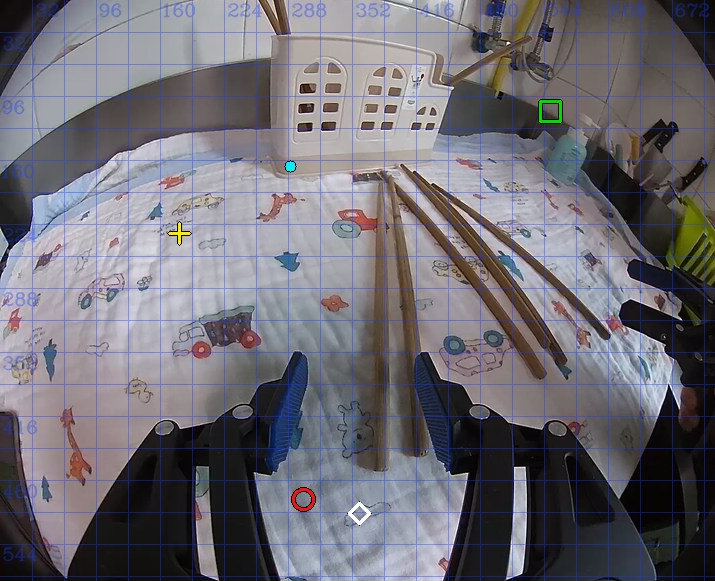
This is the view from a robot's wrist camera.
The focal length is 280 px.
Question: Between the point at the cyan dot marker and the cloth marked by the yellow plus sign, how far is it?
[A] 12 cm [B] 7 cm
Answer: [A]

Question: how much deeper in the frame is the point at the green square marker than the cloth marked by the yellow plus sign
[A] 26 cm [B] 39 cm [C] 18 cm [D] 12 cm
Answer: [A]

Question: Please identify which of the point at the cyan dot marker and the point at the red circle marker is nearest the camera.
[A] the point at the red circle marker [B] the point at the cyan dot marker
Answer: [A]

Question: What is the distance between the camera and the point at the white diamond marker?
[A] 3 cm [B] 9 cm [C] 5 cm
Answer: [B]

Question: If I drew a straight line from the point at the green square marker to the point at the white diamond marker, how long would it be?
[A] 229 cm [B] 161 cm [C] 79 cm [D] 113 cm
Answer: [C]

